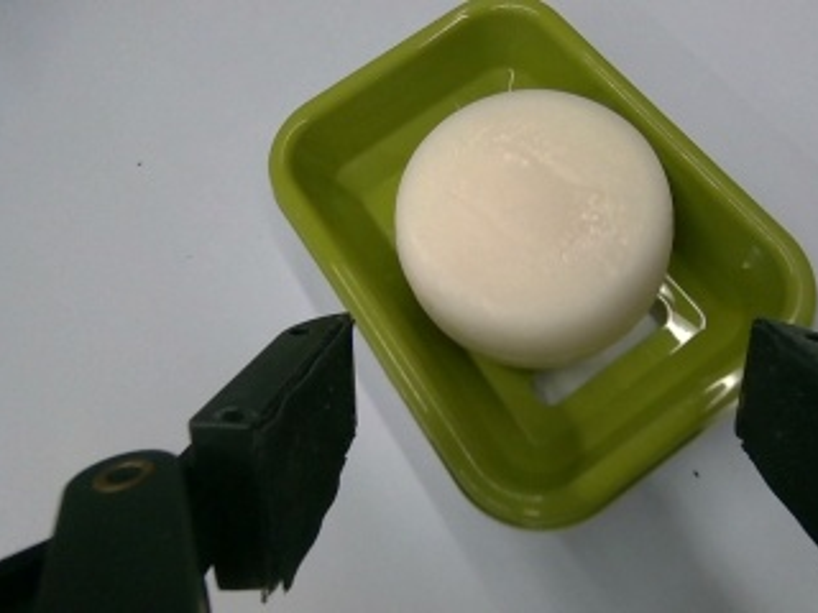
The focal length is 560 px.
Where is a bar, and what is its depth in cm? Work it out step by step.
Position in the image: (532, 223)
Opposite edges: (425, 312), (656, 157)
Size in pixels = √((656 − 425)² + (312 − 157)²) = 278 px
Real size ≈ 6.2 cm
Depth = focal length × real size ÷ size in pixels = 560 × 6.2 ÷ 278 = 12.5 cm
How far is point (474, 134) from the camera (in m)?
0.128
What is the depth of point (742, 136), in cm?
17.2
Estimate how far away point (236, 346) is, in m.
0.172
